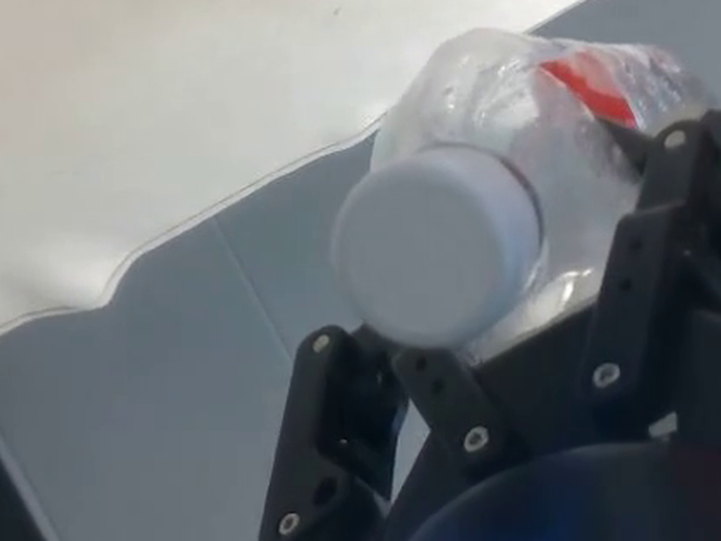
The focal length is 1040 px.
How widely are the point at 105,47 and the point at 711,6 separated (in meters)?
0.931

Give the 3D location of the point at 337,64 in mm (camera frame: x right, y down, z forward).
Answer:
(-11, -99, 509)

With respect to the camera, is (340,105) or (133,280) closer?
(340,105)

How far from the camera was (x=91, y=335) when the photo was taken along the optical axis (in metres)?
1.257

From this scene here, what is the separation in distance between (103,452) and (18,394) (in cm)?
12.7

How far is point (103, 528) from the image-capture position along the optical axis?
4.104 ft

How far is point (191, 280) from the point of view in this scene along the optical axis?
1239 millimetres

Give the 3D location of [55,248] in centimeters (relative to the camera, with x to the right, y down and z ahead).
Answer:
(-16.4, -1.2, 57.6)

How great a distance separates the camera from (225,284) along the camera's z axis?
4.046 ft

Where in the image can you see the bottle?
(539, 139)

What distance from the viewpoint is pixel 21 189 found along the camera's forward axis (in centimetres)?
44.3

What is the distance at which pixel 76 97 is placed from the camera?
37.0cm

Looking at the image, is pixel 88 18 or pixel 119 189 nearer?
pixel 88 18

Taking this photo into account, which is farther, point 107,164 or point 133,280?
point 133,280

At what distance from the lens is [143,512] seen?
1245 mm

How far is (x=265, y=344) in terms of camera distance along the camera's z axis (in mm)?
1229

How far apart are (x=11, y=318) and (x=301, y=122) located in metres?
0.250

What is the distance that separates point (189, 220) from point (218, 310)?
547 millimetres
